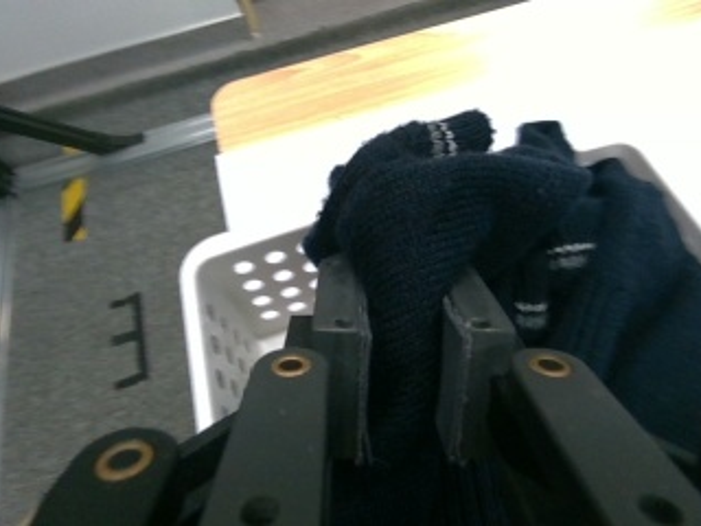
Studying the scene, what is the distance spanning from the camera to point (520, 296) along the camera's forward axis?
0.387ft

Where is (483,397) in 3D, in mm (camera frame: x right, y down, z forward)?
(22, 23, 80)

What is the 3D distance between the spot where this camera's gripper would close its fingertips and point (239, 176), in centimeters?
23.8

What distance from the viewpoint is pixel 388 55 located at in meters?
0.40

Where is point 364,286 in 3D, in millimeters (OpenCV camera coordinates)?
(3, 5, 95)

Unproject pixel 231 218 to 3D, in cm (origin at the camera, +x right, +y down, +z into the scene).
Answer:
(-7.8, -2.9, 30.9)

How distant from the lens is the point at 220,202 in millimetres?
1095

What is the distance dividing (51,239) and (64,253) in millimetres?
58

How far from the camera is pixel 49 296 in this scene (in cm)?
102.2

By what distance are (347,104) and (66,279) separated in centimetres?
93.0

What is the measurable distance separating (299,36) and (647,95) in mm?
1160

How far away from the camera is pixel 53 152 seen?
1208 millimetres

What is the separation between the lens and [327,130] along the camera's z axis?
33.7 cm

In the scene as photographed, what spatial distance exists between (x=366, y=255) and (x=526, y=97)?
0.29 m

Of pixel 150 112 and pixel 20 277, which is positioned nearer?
pixel 20 277

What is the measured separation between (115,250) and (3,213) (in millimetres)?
346

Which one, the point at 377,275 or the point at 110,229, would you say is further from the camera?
the point at 110,229

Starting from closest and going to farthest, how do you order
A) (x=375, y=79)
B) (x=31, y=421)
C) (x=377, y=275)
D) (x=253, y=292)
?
(x=377, y=275)
(x=253, y=292)
(x=375, y=79)
(x=31, y=421)

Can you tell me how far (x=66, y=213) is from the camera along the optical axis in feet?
3.69

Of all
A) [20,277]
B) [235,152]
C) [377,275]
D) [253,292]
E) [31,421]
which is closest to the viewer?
[377,275]

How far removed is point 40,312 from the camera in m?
1.01

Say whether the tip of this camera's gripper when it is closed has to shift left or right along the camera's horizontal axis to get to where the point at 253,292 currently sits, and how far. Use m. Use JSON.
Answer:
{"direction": "left", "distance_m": 0.055}

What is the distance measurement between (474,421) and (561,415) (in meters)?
0.02

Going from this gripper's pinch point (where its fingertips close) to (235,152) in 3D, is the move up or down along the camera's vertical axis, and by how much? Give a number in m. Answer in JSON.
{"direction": "up", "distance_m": 0.085}

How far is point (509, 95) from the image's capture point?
1.106ft

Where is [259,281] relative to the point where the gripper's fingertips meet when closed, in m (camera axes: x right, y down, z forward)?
(-0.051, 0.002, 0.108)

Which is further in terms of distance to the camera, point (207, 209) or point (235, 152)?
point (207, 209)
